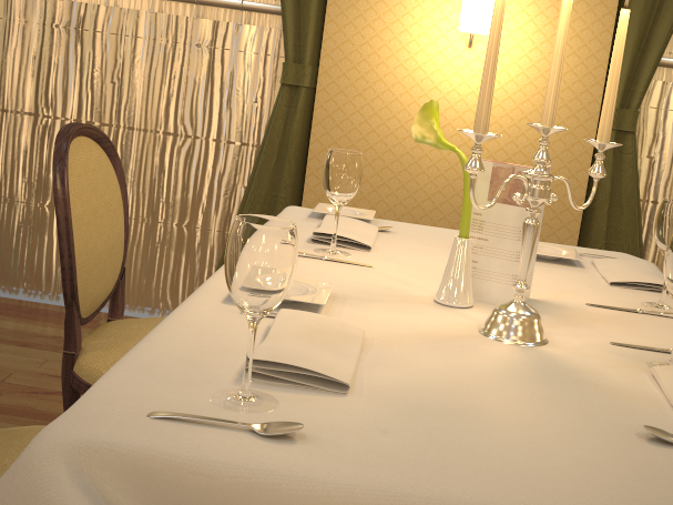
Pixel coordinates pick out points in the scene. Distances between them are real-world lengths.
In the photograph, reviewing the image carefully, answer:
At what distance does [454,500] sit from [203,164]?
10.4ft

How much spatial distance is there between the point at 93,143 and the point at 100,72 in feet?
5.78

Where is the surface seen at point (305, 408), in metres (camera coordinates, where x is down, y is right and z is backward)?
(0.19, -0.04, -1.23)

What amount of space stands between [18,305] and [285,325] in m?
2.89

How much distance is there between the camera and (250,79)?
13.1 ft

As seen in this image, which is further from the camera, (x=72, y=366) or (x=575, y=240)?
(x=575, y=240)

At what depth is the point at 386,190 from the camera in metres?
3.82

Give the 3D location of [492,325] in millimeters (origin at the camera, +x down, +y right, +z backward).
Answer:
(124, 265, -1663)

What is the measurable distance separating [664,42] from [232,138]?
173 cm

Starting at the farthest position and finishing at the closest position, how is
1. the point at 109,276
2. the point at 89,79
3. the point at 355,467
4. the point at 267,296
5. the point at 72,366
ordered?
the point at 89,79 > the point at 109,276 > the point at 72,366 > the point at 267,296 > the point at 355,467

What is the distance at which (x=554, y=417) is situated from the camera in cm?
131

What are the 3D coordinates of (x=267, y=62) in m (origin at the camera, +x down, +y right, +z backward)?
(-0.77, -0.28, -3.96)

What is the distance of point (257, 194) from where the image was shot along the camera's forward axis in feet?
12.8

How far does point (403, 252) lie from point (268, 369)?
1036 mm

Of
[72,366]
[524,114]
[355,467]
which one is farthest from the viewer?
[524,114]

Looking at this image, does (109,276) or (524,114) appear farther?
(524,114)

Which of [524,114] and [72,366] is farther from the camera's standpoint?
[524,114]

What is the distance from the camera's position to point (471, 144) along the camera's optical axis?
3.75m

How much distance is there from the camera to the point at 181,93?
4.01m

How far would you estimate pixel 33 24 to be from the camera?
403cm

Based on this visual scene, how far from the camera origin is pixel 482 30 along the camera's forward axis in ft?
11.0

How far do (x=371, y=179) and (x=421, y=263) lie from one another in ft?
5.40

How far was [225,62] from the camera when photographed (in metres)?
3.97
